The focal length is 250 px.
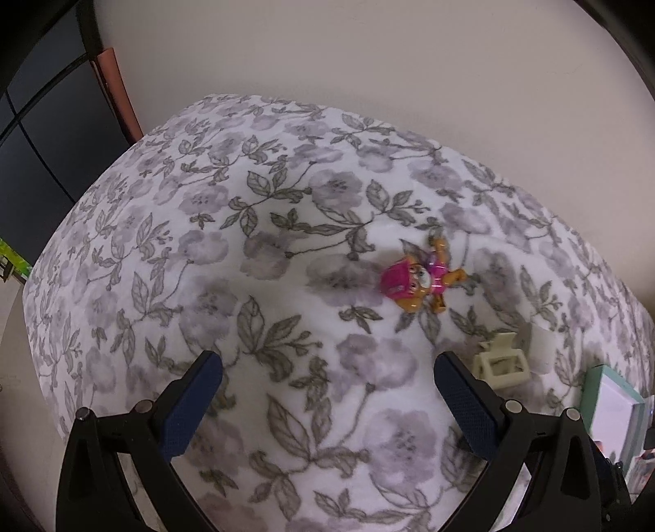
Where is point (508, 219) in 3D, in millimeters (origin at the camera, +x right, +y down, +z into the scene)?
(238, -81, 258)

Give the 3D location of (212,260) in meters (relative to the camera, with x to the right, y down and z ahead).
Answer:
(-0.117, -0.021, 0.238)

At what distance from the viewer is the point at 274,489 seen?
0.15 metres

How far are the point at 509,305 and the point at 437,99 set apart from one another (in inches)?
12.23

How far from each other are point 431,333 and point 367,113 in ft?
1.24

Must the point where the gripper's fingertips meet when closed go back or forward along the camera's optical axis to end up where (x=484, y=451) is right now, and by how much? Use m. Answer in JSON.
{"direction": "back", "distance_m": 0.073}

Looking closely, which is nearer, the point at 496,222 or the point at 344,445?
the point at 344,445

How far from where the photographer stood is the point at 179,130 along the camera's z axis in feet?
1.25

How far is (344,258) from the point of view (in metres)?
0.24

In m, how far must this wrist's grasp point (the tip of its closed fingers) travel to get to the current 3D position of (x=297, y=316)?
0.09

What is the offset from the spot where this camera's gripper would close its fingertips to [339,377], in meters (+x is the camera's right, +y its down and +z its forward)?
(0.011, 0.041, 0.059)

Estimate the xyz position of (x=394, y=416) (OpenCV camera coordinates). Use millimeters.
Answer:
(54, 107, 173)

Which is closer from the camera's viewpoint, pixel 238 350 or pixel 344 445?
pixel 344 445

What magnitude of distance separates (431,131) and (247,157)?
0.29 metres

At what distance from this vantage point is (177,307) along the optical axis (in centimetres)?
21.6

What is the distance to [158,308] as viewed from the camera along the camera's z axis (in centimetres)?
21.5

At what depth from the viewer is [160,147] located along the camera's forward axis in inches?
14.17

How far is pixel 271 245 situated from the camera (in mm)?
245

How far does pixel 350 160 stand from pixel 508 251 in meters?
0.23

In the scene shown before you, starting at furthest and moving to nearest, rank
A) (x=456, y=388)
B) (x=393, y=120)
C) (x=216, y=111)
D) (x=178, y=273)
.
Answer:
(x=216, y=111), (x=393, y=120), (x=178, y=273), (x=456, y=388)

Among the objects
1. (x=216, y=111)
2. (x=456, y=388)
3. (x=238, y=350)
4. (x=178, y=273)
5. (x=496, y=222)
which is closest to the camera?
(x=456, y=388)

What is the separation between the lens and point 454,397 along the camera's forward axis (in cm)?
8.9

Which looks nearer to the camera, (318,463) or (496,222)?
(318,463)

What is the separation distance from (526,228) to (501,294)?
126 mm

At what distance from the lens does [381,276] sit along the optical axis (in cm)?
20.6

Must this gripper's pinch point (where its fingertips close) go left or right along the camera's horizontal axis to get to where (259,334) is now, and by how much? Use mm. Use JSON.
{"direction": "left", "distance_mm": 56}

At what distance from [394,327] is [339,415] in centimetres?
8.6
